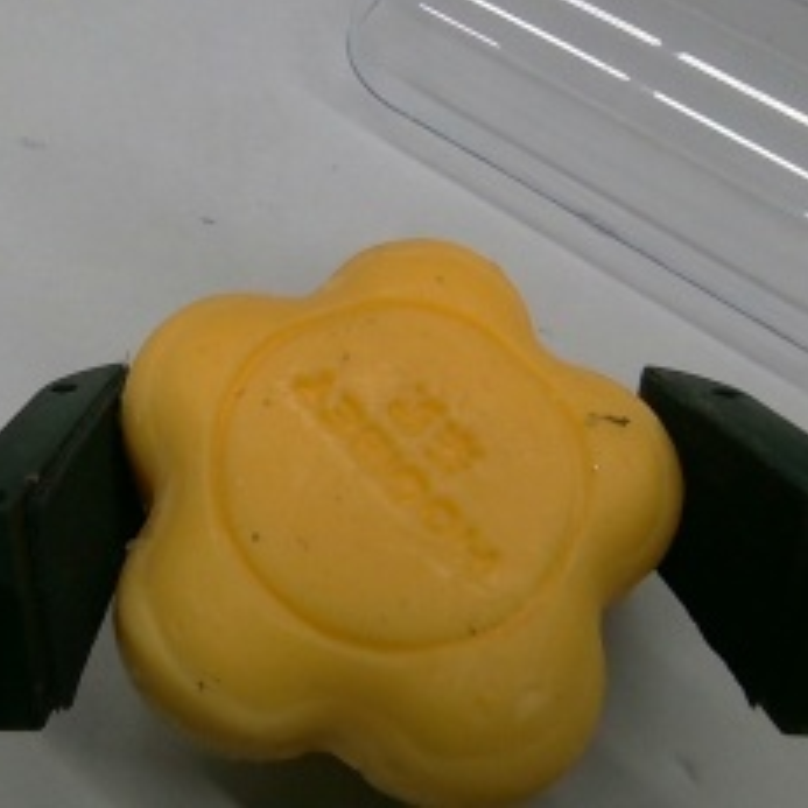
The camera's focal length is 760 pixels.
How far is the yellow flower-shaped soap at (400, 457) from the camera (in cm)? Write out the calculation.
Real span ~ 5.3 cm
Edge pixels: (323, 748), (457, 245)
Span in the image = sqrt((457 - 323)**2 + (748 - 245)**2) = 521 px
Depth = focal length * real span / span in the image = 760 * 5.3 / 521 = 7.7 cm
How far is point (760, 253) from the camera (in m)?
0.136
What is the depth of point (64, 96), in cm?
14.2
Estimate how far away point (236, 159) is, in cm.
13.8
